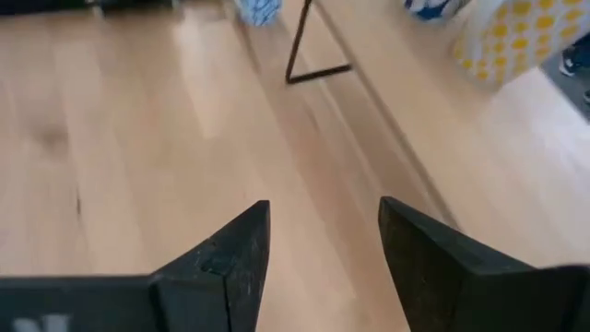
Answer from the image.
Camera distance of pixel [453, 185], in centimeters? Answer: ~23.2 cm
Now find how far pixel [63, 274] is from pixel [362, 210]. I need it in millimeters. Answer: ~321 mm
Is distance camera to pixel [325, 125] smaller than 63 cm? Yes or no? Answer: yes
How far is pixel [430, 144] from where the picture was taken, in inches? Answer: ~9.6 in
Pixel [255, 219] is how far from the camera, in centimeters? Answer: ~8.7 cm
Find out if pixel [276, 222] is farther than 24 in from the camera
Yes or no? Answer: no
